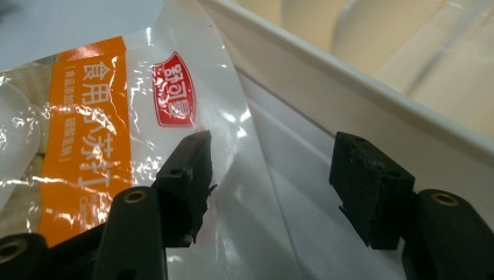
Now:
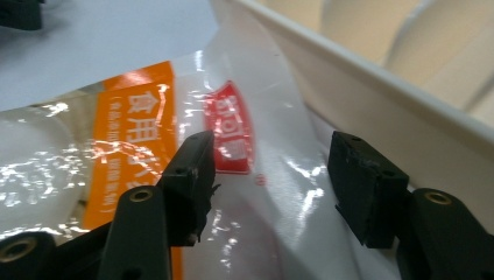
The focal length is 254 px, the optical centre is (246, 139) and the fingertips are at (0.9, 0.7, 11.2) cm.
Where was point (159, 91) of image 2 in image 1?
[111, 62]
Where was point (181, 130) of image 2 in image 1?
[131, 93]
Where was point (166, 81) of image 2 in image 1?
[118, 53]
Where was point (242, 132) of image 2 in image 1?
[186, 94]
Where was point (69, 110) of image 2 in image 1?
[24, 78]
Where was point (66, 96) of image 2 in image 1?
[22, 67]
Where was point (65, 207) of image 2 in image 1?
[24, 159]
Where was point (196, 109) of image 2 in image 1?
[145, 76]
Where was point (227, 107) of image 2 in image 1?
[173, 75]
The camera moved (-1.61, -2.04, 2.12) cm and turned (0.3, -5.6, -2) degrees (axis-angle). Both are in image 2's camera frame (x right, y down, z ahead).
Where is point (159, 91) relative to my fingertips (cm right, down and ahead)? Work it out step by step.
In image 1: (111, 62)
Lens distortion: small
Without the rotation = (111, 62) rotated by (-0.3, 5.6, 2) degrees = (144, 63)
Disparity in y = 63 − 91 = -28 px
Pixels from centre = 63 − 139 = -76 px
Depth = (focal length × move down − pixels from centre × move ahead) / disparity = (254 × (-2.04) − (-76) × 2.12) / (-28) = (-518.16 − (-161.12)) / (-28) = -357.04 / (-28) = 12.8 cm
Right of the camera = (x − centre x) × depth / focal length = (159 − 246) × 12.8 / 254 = -4.4 cm
Down from the camera = (y − centre y) × depth / focal length = (91 − 139) × 12.8 / 254 = -2.4 cm
From the fingertips = (right, down, depth) − fingertips = (-4.4, -2.4, 12.8) − (0.9, 0.7, 11.2) = (-5.3, -3.1, 1.6) cm
Would closing now pinch that exact spot? no
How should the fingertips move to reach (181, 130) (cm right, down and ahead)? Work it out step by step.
In image 1: (131, 93)
Lens distortion: small
Without the rotation = (131, 93) rotated by (-0.3, 5.6, 2) degrees = (161, 93)
Disparity in y = 93 − 130 = -37 px
Pixels from centre = 93 − 139 = -46 px
Depth = (focal length × move down − pixels from centre × move ahead) / disparity = (254 × (-2.04) − (-46) × 2.12) / (-37) = (-518.16 − (-97.52)) / (-37) = -420.64 / (-37) = 11.4 cm
Right of the camera = (x − centre x) × depth / focal length = (181 − 246) × 11.4 / 254 = -2.9 cm
Down from the camera = (y − centre y) × depth / focal length = (130 − 139) × 11.4 / 254 = -0.4 cm
From the fingertips = (right, down, depth) − fingertips = (-2.9, -0.4, 11.4) − (0.9, 0.7, 11.2) = (-3.8, -1.1, 0.2) cm
Would closing now pinch that exact spot? maybe
